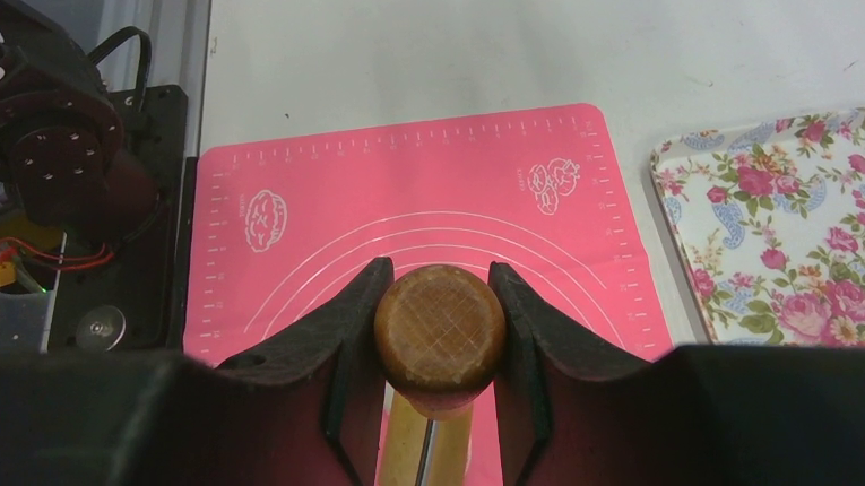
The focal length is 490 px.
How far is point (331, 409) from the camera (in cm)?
7.4
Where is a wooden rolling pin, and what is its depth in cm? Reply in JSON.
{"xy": [438, 321], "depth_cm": 9.6}
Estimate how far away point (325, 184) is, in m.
0.351
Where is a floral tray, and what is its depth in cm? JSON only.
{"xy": [797, 194], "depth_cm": 33.8}
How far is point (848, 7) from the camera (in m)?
0.411
